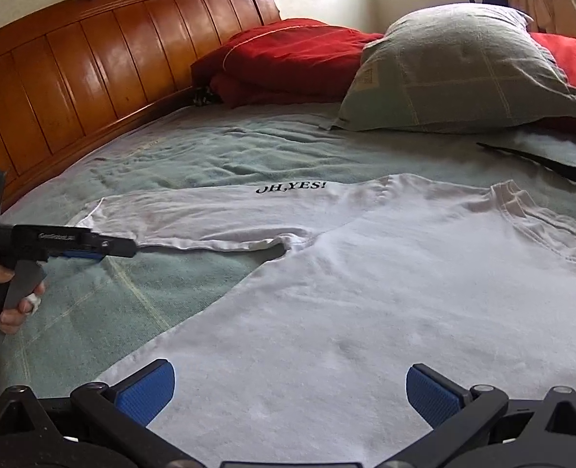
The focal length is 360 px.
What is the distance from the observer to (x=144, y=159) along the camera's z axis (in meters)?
0.75

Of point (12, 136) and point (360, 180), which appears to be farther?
point (12, 136)

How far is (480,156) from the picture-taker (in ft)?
1.47

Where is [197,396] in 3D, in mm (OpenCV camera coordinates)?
(-60, 105, 213)

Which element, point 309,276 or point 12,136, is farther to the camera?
point 12,136

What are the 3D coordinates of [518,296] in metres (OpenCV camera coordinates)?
(0.170, 0.041, 0.224)

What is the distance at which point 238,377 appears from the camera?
0.22 metres

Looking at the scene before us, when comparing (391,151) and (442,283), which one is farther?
(391,151)

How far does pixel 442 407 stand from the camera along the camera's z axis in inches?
3.62

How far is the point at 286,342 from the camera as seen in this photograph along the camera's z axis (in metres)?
0.24

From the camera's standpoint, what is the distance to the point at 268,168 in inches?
20.72

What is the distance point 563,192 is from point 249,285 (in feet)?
1.22

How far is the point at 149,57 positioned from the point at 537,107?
116.1 centimetres

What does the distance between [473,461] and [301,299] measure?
22.5 cm

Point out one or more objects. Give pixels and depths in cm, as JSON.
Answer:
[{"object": "bed", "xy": [188, 156], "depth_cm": 66.3}, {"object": "wooden headboard", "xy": [76, 78], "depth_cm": 92.7}, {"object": "white T-shirt", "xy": [425, 297], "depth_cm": 24.7}]

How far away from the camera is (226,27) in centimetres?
128.5

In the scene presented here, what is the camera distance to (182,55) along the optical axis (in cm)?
117.6

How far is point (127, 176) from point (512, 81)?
0.69 metres
